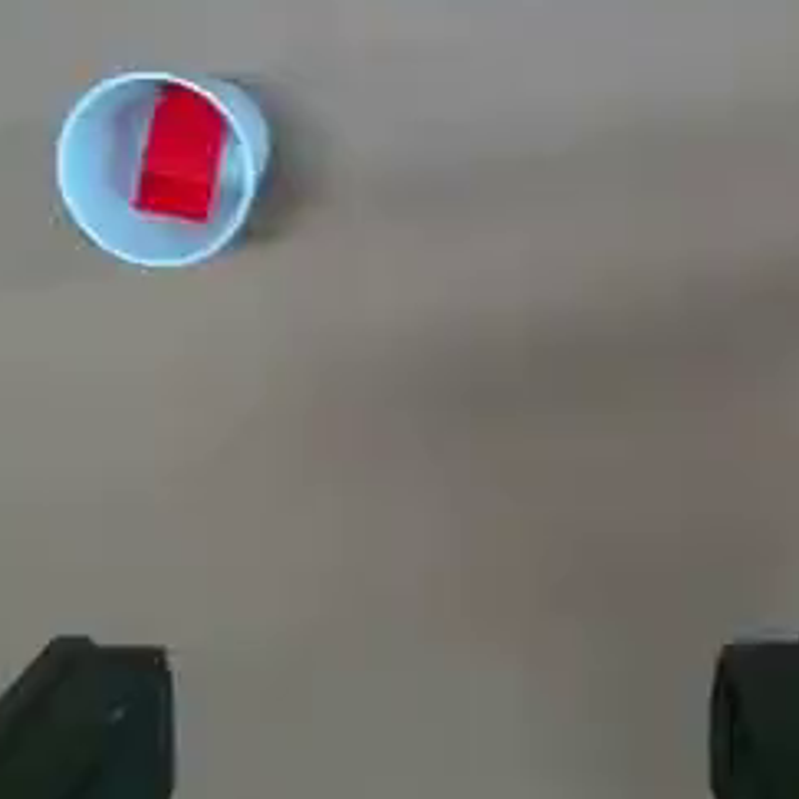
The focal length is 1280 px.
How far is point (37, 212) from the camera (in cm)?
58.6
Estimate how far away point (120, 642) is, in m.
0.640
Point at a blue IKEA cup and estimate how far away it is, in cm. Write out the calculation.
Position in the image: (96, 169)
Opposite edges: (162, 73), (162, 267)
Apparent span = 267 − 73 = 194 px
Real span ≈ 8.1 cm
Distance = focal length × real span / apparent span = 1280 × 8.1 / 194 = 53.4 cm
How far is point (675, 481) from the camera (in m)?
0.619
